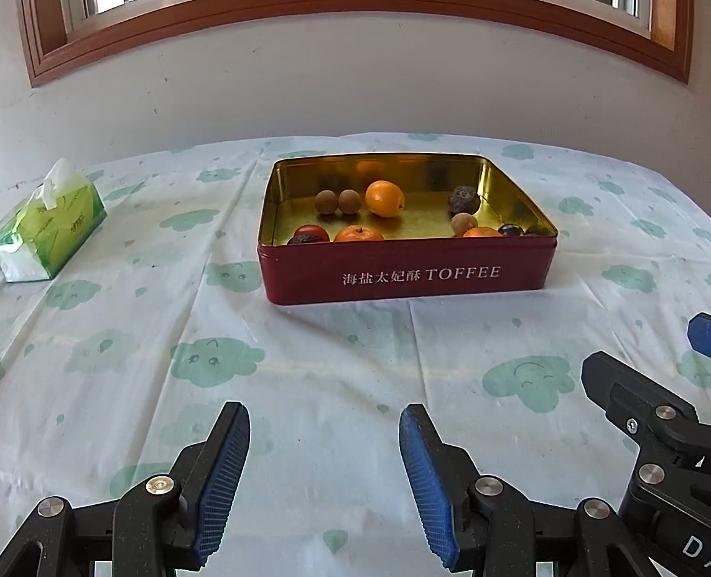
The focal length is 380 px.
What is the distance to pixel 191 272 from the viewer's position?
0.318 meters

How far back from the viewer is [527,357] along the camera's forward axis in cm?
24.4

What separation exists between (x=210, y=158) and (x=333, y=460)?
51.2cm

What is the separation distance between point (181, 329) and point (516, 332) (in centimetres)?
24.8

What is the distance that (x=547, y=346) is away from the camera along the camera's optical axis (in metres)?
0.251

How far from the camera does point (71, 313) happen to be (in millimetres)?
276

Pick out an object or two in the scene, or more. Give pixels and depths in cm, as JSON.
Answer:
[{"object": "tissue pack", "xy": [50, 227], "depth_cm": 31.7}, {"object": "toffee tin", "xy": [408, 276], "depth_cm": 27.9}, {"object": "table", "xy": [72, 389], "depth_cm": 21.4}]

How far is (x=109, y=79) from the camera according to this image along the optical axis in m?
0.606

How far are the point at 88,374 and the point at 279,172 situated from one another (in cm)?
27.3

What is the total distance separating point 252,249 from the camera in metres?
0.346

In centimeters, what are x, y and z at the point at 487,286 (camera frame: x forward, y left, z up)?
(29.3, -10.6, 0.2)

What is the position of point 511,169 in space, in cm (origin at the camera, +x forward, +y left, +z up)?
(50.9, -22.9, 17.5)

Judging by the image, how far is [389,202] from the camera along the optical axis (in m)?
0.372

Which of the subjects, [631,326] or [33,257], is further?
[33,257]

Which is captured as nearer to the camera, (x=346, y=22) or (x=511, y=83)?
(x=346, y=22)

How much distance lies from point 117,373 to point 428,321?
229 mm

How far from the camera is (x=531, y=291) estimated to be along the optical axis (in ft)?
0.977

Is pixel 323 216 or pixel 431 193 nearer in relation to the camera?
pixel 323 216
